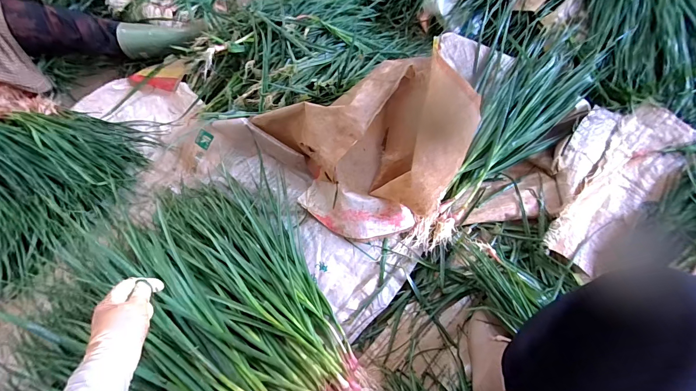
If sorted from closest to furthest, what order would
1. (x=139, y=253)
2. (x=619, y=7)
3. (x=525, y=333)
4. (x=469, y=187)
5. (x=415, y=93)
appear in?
(x=525, y=333)
(x=139, y=253)
(x=415, y=93)
(x=469, y=187)
(x=619, y=7)

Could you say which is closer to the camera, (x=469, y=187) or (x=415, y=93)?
(x=415, y=93)

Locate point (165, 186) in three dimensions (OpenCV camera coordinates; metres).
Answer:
(-0.477, -0.022, 0.841)

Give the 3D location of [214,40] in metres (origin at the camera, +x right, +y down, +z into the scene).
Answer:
(-0.383, -0.447, 0.924)

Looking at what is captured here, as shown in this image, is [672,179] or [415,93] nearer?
[415,93]

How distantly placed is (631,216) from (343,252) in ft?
2.208

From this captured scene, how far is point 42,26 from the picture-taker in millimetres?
1002

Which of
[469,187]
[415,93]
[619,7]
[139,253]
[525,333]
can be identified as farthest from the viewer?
[619,7]

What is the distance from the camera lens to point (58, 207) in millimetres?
789

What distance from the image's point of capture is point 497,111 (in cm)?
77.6

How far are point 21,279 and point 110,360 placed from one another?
650mm

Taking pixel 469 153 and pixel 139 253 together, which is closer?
pixel 139 253

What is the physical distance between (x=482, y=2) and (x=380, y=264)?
86.6cm

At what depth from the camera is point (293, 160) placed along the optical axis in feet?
2.656

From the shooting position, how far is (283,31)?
2.835ft

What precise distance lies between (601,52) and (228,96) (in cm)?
99.9

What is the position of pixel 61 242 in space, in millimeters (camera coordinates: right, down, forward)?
(-698, 113, 783)

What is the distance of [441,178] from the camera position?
59.6 cm

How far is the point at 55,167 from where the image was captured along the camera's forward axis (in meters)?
0.806

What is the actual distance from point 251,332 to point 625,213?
859mm

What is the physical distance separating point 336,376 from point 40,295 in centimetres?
71.3

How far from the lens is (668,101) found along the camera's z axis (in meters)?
0.847

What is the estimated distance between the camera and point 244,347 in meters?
0.540
